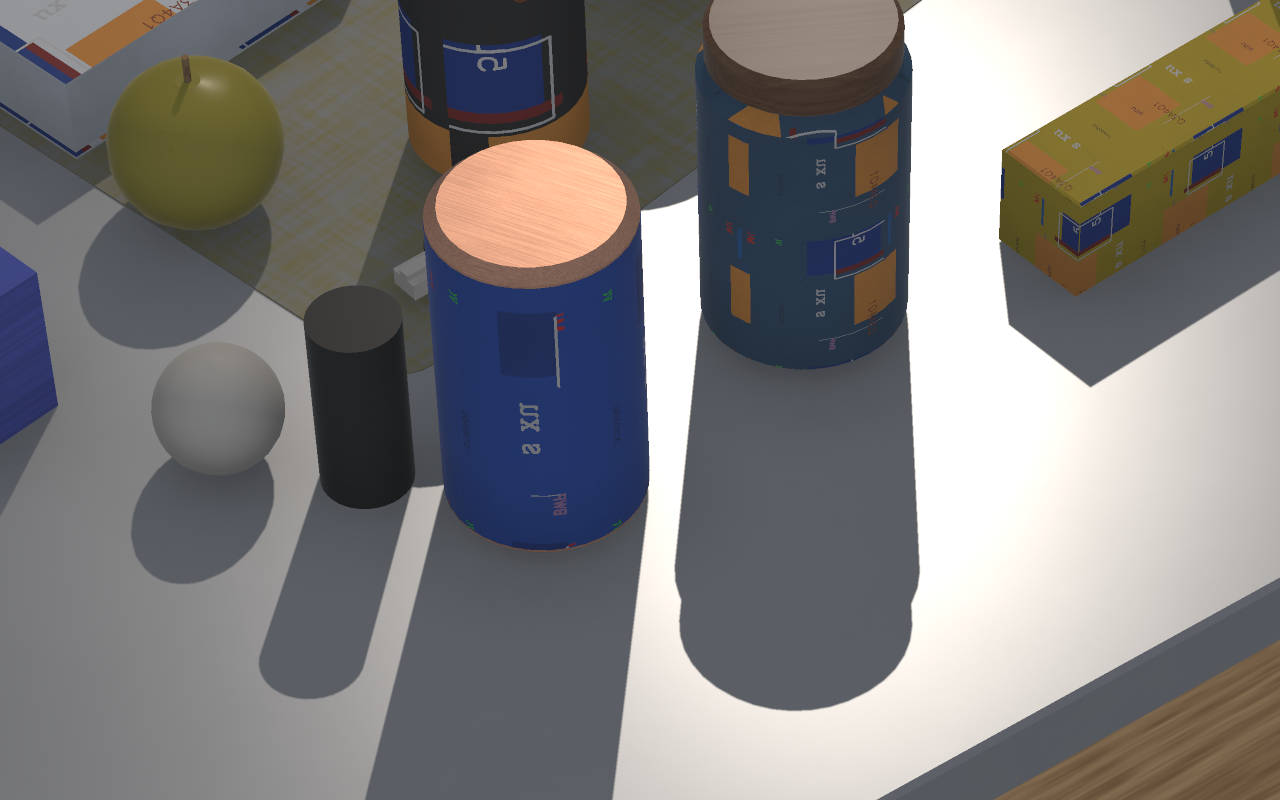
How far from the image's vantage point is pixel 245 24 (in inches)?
64.38

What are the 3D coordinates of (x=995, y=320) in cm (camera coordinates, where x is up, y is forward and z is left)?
(2.6, 152.9, -11.8)

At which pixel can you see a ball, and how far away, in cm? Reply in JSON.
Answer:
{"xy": [218, 408], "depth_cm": 145.6}

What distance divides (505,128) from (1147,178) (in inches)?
8.52

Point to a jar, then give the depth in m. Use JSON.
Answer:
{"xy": [804, 177], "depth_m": 1.448}

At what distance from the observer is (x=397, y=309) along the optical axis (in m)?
1.439

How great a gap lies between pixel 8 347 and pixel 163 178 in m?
0.092

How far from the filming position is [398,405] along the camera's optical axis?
145.1 centimetres

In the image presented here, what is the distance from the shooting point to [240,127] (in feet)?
5.043

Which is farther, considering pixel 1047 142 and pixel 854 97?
pixel 1047 142

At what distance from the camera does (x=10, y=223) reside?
1.576 metres

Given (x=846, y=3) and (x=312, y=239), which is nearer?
(x=846, y=3)

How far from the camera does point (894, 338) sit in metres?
1.524

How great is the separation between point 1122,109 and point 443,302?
0.272m

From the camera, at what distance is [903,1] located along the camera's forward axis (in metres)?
1.649

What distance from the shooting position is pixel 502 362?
1.396 meters

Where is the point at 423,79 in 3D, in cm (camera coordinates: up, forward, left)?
(10.8, 155.5, 7.3)

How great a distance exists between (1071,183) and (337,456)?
0.260 m
